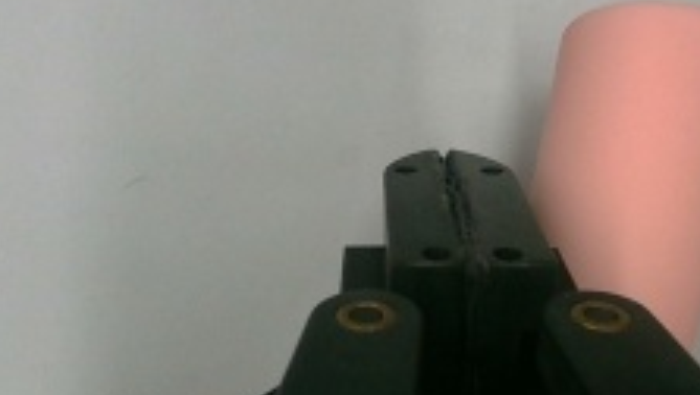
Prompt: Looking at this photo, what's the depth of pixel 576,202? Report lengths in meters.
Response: Around 0.089 meters

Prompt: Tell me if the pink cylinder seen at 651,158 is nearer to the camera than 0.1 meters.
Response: Yes

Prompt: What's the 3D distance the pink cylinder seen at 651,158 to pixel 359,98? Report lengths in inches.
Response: Around 2.3 inches

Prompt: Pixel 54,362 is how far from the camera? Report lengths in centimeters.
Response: Around 13.0 centimeters

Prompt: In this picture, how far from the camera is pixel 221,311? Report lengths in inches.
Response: Around 4.9 inches

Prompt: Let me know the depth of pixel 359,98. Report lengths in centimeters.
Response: Around 12.7 centimeters

